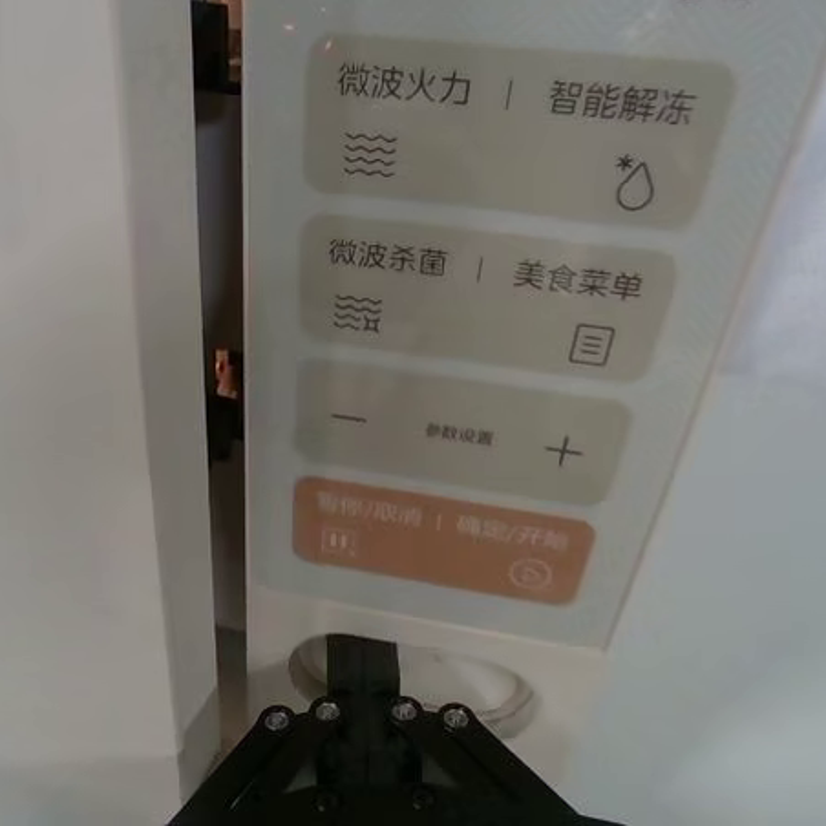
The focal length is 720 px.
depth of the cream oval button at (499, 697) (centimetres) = 16.4
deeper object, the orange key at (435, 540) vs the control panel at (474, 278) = orange key
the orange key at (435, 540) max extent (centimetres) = 5.8
